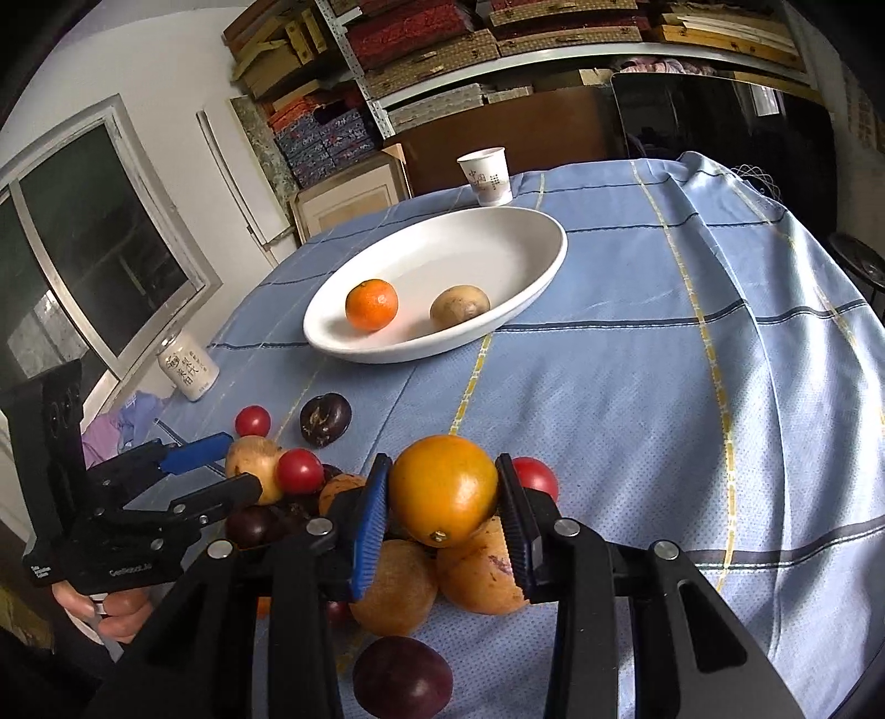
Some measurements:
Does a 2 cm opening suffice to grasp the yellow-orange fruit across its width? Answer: No
